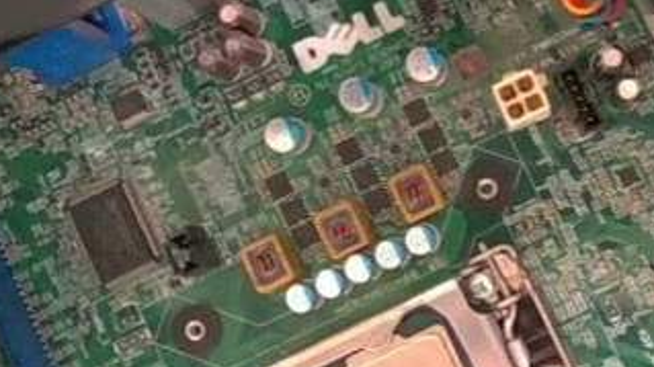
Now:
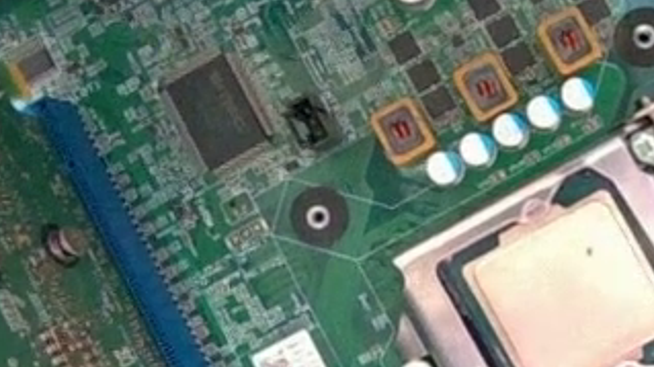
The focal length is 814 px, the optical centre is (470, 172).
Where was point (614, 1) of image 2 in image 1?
[462, 155]
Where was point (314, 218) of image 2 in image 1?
[192, 331]
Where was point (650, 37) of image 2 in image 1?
[491, 190]
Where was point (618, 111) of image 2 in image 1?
[459, 254]
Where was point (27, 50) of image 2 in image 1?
out of view
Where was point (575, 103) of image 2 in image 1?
[416, 248]
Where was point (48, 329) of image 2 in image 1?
out of view
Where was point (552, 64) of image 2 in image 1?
[400, 212]
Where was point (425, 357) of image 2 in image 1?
out of view
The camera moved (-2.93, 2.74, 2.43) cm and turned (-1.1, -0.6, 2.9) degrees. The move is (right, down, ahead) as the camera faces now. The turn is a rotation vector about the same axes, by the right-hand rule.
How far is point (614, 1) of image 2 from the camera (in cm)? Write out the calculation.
Same point in image 1: (462, 155)
Lens distortion: small
With the camera's turn undone = (462, 155) rotated by (1.1, 0.6, -2.9) degrees = (469, 140)
Parallax in x = 469 - 614 = -145 px
Pixels from centre = 469 - 470 = -1 px
Depth = (focal length × move right - pixels from centre × move ahead) / parallax = (814 × (-2.93) - (-1) × 2.43) / (-145) = (-2385.02 - (-2.43)) / (-145) = -2382.59 / (-145) = 16.4 cm
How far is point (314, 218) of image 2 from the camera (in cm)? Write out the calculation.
Same point in image 1: (192, 331)
Lens distortion: small
With the camera's turn undone = (192, 331) rotated by (1.1, 0.6, -2.9) degrees = (210, 328)
Parallax in y = 328 - 218 = 110 px
Pixels from centre = 328 - 172 = 156 px
Depth = (focal length × move down - pixels from centre × move ahead) / parallax = (814 × 2.74 - 156 × 2.43) / 110 = (2230.36 - 379.08) / 110 = 1851.28 / 110 = 16.8 cm
